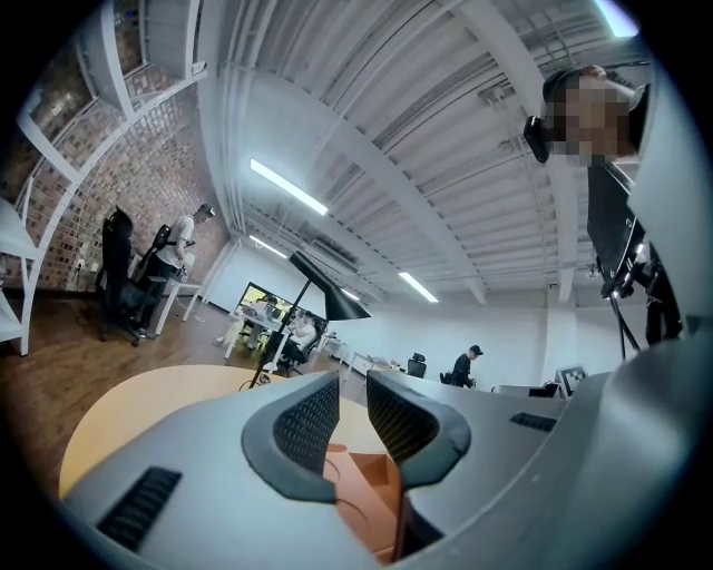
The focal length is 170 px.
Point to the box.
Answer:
[372, 497]

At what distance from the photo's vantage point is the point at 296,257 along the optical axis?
0.609 m
